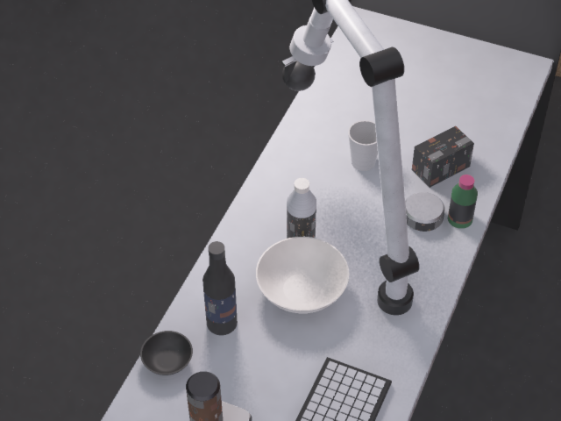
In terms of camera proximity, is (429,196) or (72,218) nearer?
(429,196)

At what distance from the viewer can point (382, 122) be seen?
198.5 cm

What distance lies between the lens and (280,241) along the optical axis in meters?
2.302

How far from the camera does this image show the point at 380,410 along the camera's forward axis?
2.114 meters

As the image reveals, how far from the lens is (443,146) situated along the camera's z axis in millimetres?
2444

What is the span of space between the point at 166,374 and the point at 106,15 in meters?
1.956

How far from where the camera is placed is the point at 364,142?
2.509 m

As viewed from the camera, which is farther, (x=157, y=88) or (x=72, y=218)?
(x=157, y=88)

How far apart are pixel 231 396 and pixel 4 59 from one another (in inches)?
75.31

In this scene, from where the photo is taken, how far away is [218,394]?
177.7cm

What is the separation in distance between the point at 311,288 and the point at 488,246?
1.014m

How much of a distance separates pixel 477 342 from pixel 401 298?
31.25 inches

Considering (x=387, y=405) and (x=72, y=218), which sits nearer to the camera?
(x=387, y=405)

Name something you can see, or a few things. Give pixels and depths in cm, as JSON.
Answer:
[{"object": "bottle", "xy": [463, 203], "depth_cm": 233.4}, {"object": "box", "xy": [442, 156], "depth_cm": 242.5}]

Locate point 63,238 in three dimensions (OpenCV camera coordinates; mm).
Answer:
(-599, 76, 3191)

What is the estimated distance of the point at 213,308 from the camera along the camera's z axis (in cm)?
215.9

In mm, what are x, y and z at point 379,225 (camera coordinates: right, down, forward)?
(205, 32, 2400)

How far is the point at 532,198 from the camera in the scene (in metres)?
3.279
